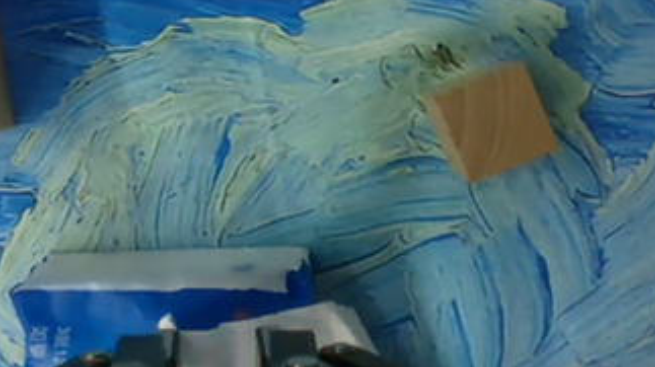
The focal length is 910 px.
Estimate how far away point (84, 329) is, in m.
0.277
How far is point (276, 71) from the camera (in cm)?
31.6
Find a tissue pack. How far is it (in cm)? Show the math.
Pixel: (155, 311)
Edges: (22, 319), (303, 249)
Span in the image = √((303 - 22)² + (319 - 249)²) = 290 px
Actual span ≈ 9.4 cm
Distance from the camera = focal length × actual span / span in the image = 910 × 9.4 / 290 = 29.5 cm
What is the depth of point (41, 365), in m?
0.275
